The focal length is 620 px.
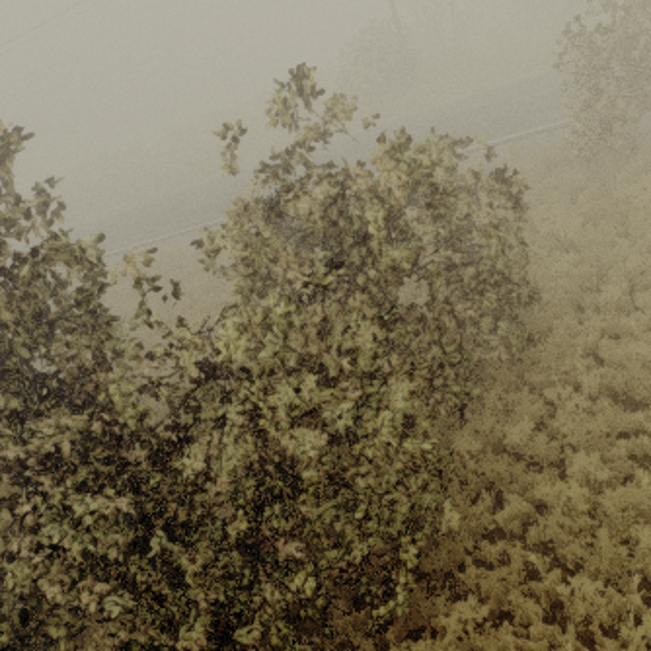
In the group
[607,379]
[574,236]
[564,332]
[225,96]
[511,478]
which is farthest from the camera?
[225,96]

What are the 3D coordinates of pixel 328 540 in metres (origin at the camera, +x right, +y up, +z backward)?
(0.03, -2.50, -7.18)

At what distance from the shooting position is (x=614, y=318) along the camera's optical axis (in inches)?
438

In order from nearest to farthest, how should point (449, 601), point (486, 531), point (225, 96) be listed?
point (449, 601), point (486, 531), point (225, 96)

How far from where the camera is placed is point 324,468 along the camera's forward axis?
21.9 ft

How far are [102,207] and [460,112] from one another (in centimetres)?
2434

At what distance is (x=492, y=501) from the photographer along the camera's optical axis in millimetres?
8625

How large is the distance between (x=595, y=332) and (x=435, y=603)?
5.62m

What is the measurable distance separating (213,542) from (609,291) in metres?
8.22

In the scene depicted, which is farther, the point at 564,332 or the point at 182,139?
the point at 182,139

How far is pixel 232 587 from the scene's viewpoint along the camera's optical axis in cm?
690

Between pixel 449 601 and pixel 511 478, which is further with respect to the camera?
pixel 511 478

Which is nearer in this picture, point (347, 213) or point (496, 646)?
point (496, 646)

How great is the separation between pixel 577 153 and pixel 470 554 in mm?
11829

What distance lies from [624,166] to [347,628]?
12.8 metres

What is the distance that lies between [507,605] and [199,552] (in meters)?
3.57

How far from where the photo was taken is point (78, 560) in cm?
567

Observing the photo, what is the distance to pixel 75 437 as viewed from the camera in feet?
20.1

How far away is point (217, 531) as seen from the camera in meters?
7.04

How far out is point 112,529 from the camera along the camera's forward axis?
6117mm

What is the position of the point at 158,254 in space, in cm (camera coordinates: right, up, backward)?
(-690, 292, -2575)

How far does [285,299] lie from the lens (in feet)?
18.0

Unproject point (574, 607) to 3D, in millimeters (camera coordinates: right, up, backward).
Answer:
(2769, -3149, -6929)
